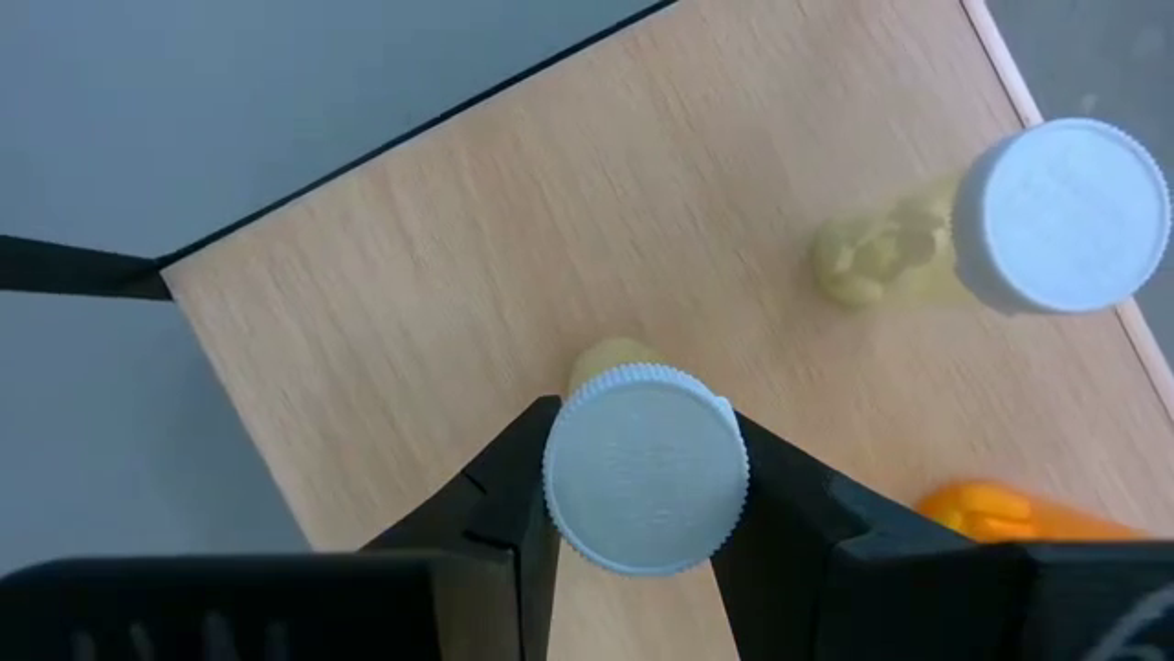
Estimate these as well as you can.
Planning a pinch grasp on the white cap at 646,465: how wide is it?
Looks like 1.0 inches.

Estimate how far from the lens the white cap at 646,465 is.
2.8 inches from the camera.

